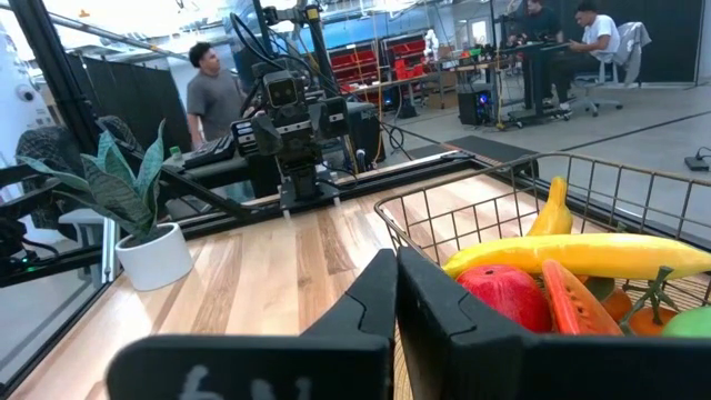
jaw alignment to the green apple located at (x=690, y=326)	Right by 7.5 inches and down by 3.5 inches
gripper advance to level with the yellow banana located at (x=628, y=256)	5.5 inches
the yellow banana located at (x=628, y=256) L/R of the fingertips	Right
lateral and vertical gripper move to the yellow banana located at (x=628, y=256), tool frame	Right by 7.6 inches and down by 3.0 inches
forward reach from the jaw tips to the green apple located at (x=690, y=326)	3.1 inches
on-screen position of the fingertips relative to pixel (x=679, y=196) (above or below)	Below
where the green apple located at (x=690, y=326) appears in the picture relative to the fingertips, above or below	Below
